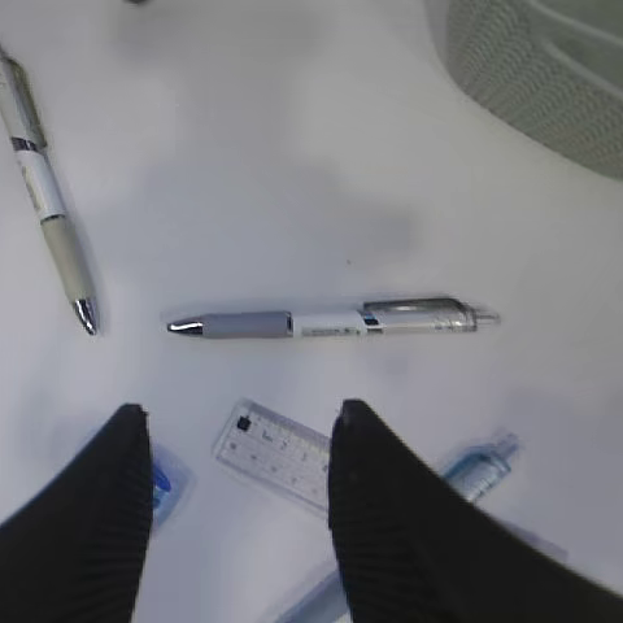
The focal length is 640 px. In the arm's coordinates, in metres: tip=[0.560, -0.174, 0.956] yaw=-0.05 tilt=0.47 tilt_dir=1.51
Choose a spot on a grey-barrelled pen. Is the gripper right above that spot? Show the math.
Grey-barrelled pen: at (332, 321)
Going straight down, the gripper lands at: (228, 360)
Error right in the image ≈ 0.046 m
Error up in the image ≈ 0.017 m
Image right, in the arm's axes = (cos(yaw), sin(yaw)) = (cos(-0.05), sin(-0.05)) = (0.999, -0.050)
Image up, in the arm's axes = (-sin(yaw), cos(yaw)) = (0.050, 0.999)
Move = error right × image right + error up × image up = 0.046 × (0.999, -0.050) + 0.017 × (0.050, 0.999) = (0.047, 0.015) m
Goal = tip + move = (0.560, -0.174) + (0.047, 0.015) = (0.607, -0.159) m
Distance to move = √(0.047² + 0.015²) = 0.049 m
Lined up (within 0.02 m)? 0.049 ≥ 0.02, so no
